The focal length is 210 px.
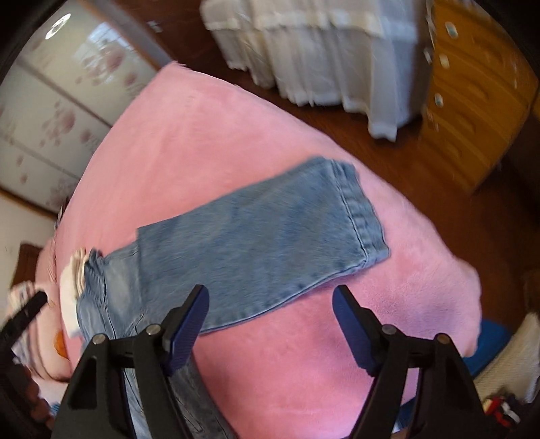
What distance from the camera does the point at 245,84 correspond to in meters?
1.264

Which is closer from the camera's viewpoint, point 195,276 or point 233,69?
point 195,276

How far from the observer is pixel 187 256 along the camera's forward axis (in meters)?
0.316

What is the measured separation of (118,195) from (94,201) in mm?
333

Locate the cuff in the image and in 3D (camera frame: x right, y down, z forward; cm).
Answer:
(358, 209), at (9.9, -2.5, 21.6)

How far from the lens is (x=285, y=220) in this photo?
0.242 meters

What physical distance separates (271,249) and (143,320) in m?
0.310

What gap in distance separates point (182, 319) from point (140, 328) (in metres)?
0.373

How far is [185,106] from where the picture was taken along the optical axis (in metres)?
0.499

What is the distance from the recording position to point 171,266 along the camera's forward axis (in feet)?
1.047

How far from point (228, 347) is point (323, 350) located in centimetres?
13.2

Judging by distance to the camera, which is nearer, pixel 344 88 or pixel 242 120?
pixel 242 120

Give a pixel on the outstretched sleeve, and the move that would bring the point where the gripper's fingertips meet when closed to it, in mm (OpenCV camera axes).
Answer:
[263,243], offset (-9, -22, 130)

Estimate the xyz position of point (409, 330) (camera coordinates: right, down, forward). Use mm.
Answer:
(157, 111, 174)

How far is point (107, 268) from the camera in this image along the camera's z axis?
442mm

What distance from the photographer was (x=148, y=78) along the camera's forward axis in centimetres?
129.6

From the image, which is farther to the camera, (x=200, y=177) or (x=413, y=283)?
(x=200, y=177)

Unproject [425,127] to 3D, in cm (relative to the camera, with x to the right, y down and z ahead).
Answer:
(64.4, -43.4, 59.3)

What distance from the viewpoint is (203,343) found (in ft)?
0.893
